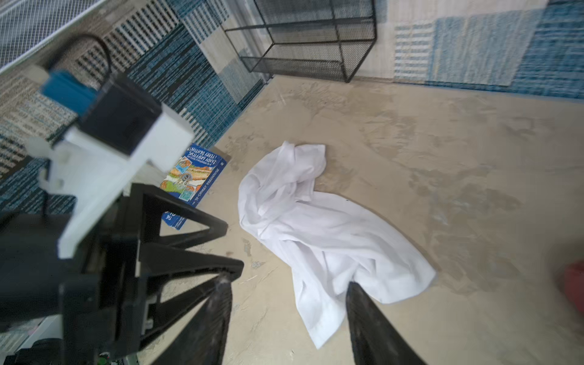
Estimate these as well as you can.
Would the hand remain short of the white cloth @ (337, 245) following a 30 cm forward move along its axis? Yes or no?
no
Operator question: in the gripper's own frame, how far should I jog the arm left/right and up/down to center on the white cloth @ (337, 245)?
Move the gripper 7.5 cm right and 13.0 cm down.
